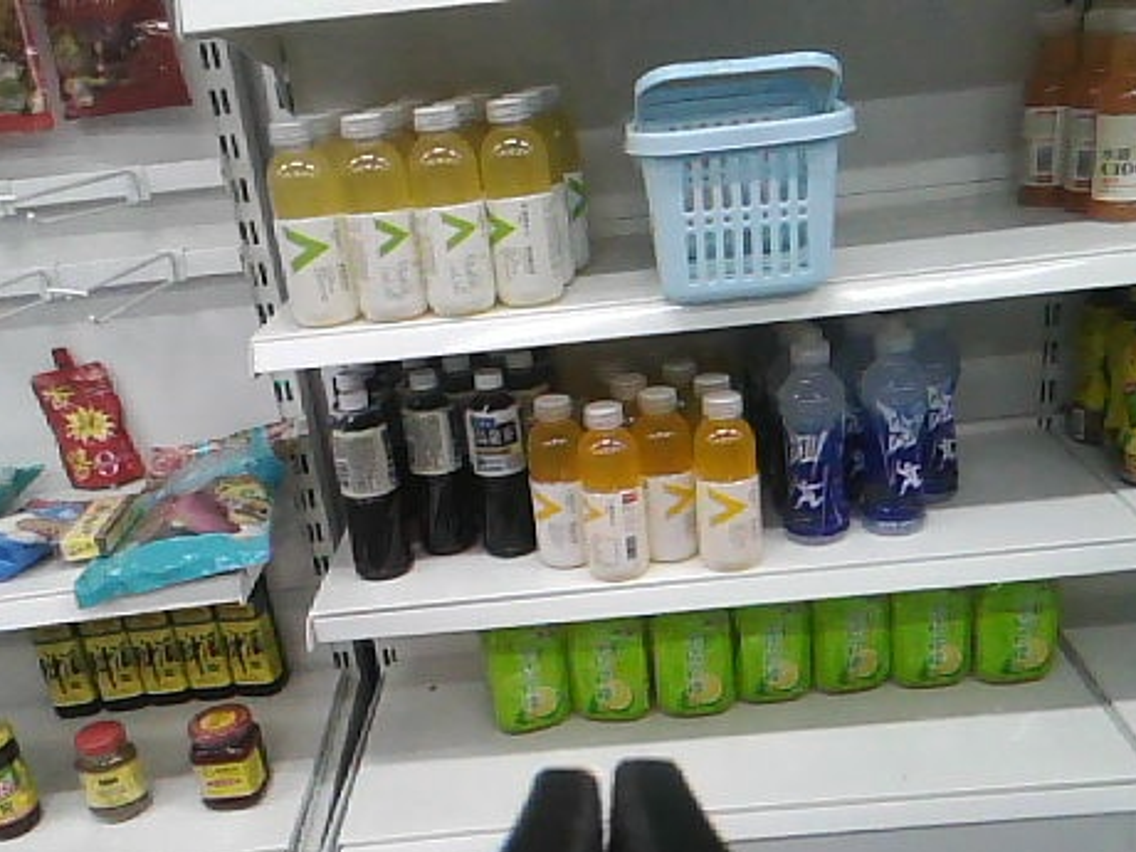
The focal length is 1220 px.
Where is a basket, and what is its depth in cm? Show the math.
Position in the image: (742, 174)
Edges: (733, 60), (755, 296)
Size in pixels = sqrt((755 - 733)^2 + (296 - 60)^2) = 237 px
Physical size ≈ 20.1 cm
Distance from the camera = focal length * physical size / size in pixels = 1220 * 20.1 / 237 = 103.5 cm
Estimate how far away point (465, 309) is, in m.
1.16
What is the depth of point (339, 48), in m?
1.39
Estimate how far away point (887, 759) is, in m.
1.38
